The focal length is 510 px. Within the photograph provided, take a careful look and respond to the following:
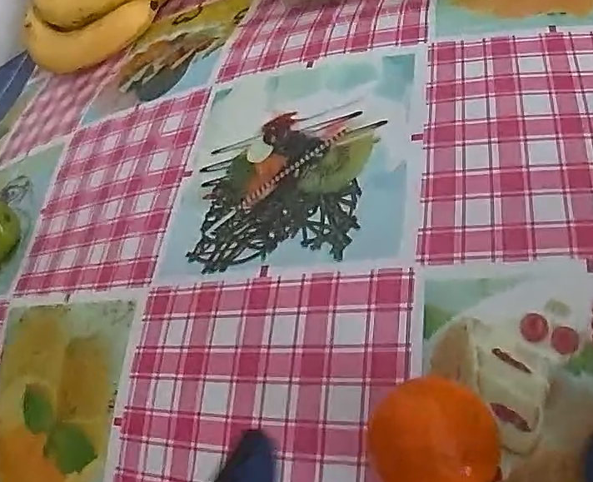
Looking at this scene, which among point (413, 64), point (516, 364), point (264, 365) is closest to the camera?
point (516, 364)

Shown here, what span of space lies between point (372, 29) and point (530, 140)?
0.116 meters

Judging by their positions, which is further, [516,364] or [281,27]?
[281,27]

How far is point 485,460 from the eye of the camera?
0.378ft

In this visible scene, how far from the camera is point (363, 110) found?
229mm

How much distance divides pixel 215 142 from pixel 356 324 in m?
0.134

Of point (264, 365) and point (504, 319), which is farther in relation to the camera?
point (264, 365)

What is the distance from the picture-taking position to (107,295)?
0.241 m

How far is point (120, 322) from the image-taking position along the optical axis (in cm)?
22.8

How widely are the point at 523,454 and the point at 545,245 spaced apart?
0.238 feet

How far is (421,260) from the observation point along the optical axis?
0.178m

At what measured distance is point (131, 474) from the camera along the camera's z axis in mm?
186

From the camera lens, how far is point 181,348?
8.06 inches

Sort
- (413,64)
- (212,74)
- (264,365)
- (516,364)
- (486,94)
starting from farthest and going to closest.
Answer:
(212,74)
(413,64)
(486,94)
(264,365)
(516,364)

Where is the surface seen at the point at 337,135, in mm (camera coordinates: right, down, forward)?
(17, -48, 228)

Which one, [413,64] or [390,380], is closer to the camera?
[390,380]

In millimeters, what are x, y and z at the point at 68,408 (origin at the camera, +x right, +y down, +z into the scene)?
(-113, 74, 219)

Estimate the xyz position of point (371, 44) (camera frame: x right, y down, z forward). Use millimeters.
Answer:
(34, -103, 251)

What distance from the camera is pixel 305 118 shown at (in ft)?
0.796

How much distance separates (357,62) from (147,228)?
0.437 ft

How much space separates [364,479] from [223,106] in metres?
0.205

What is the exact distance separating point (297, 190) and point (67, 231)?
155 mm

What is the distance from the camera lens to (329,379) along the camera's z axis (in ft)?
0.559
